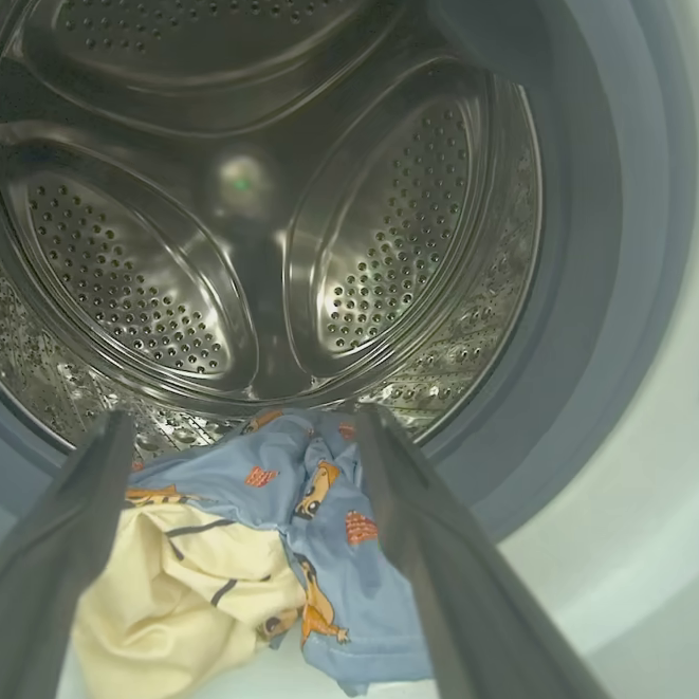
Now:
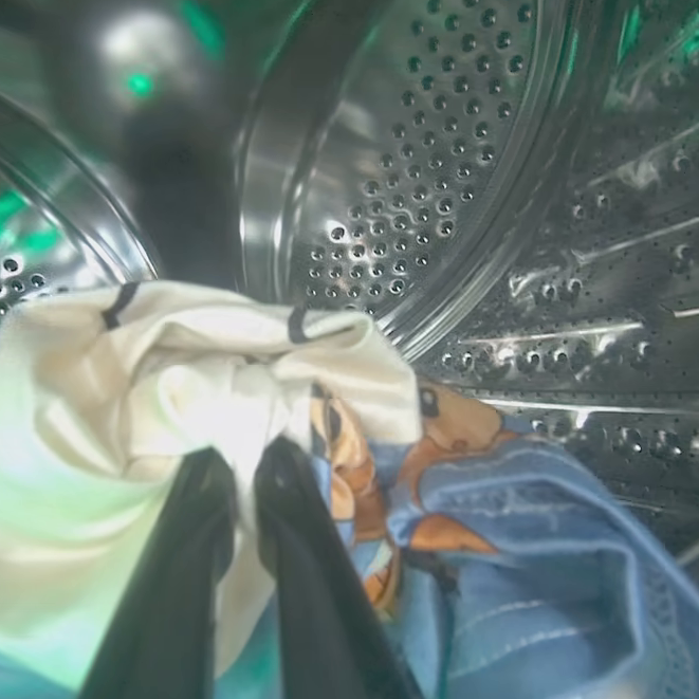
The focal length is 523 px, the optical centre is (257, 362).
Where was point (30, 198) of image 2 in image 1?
[173, 251]
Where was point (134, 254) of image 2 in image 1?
[228, 285]
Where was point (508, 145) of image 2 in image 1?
[453, 229]
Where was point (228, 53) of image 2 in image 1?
[288, 178]
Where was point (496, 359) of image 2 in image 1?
[445, 357]
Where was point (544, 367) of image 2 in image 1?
[469, 357]
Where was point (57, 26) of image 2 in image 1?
[200, 163]
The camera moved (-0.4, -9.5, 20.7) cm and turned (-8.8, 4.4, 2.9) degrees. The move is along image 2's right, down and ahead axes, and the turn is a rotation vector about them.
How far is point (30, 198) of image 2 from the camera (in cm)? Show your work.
In image 1: (173, 251)
Lens distortion: small
With the camera's turn undone = (173, 251) rotated by (8.8, -4.4, -2.9) degrees = (118, 167)
Disparity in x = 118 - 30 = 88 px
Pixels from centre = 118 - 257 = -139 px
Depth = (focal length × move right - pixels from centre × move ahead) / disparity = (523 × (-0.4) - (-139) × 20.7) / 88 = (-209.2 - (-2877.3)) / 88 = 2668.1 / 88 = 30.3 cm
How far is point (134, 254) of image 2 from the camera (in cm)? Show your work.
In image 1: (228, 285)
Lens distortion: small
With the camera's turn undone = (228, 285) rotated by (8.8, -4.4, -2.9) degrees = (180, 202)
Disparity in y = 202 - 254 = -52 px
Pixels from centre = 202 - 362 = -160 px
Depth = (focal length × move down - pixels from centre × move ahead) / disparity = (523 × (-9.5) - (-160) × 20.7) / (-52) = (-4968.5 - (-3312)) / (-52) = -1656.5 / (-52) = 31.9 cm
